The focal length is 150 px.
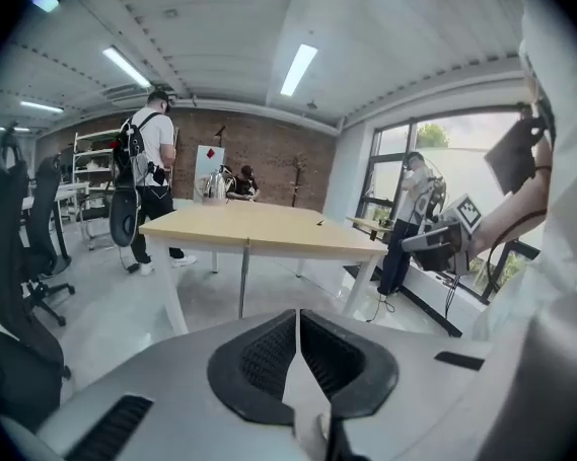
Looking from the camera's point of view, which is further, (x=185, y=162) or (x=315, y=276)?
(x=185, y=162)

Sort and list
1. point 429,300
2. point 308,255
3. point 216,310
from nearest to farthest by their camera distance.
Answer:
point 308,255 → point 216,310 → point 429,300

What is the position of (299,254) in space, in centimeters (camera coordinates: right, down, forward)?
(3.8, 8.4, 52.2)

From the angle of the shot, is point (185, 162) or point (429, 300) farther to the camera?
point (185, 162)

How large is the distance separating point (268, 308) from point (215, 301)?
419 mm

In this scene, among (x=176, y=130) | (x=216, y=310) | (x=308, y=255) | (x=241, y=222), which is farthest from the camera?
(x=176, y=130)

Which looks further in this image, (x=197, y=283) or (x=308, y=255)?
(x=197, y=283)

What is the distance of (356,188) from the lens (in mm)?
2966

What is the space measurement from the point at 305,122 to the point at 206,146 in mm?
2197

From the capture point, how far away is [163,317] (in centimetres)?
78.5

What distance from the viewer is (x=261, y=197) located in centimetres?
357.6

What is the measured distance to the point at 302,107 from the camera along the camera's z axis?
2998 millimetres

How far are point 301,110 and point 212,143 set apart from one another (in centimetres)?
218.8

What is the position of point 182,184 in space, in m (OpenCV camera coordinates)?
(-2.476, -1.083, 3.131)

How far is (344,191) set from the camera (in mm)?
3236

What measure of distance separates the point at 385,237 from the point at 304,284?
65.48 inches

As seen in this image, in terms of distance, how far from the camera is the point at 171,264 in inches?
53.42

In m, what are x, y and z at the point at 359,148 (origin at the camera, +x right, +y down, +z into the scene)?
(1.440, -1.707, 2.787)

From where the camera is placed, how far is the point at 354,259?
1.951 ft

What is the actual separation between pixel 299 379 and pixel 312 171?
381.7 cm

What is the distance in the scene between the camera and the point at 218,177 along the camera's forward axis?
91.9 centimetres

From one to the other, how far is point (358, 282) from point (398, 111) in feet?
9.13

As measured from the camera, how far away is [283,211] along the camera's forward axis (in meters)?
1.14
